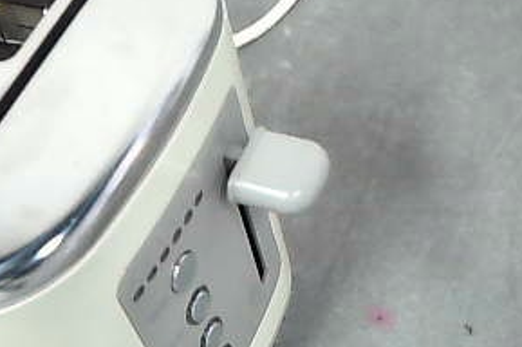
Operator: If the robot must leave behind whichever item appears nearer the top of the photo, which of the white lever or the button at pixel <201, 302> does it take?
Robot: The button
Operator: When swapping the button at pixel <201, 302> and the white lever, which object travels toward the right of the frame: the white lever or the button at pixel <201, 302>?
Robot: The button
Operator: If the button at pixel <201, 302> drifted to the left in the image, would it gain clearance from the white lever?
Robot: Yes
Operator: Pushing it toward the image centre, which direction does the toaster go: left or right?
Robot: Right
